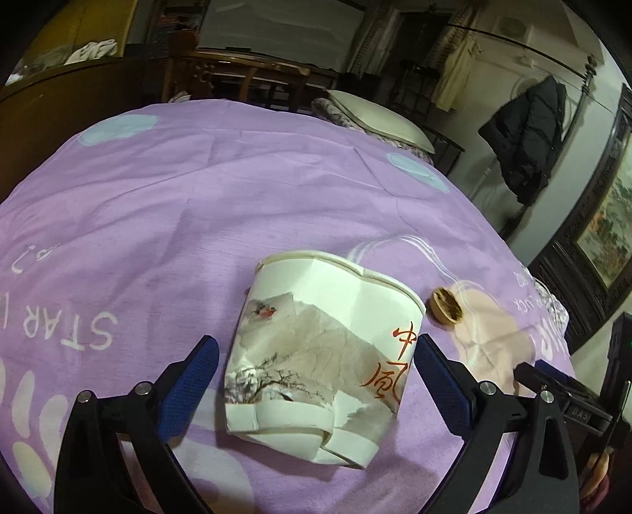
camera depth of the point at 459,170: 146.8 centimetres
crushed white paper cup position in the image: 316,356
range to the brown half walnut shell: 17.5 centimetres
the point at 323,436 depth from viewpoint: 6.7 centimetres
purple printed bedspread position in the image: 198,206
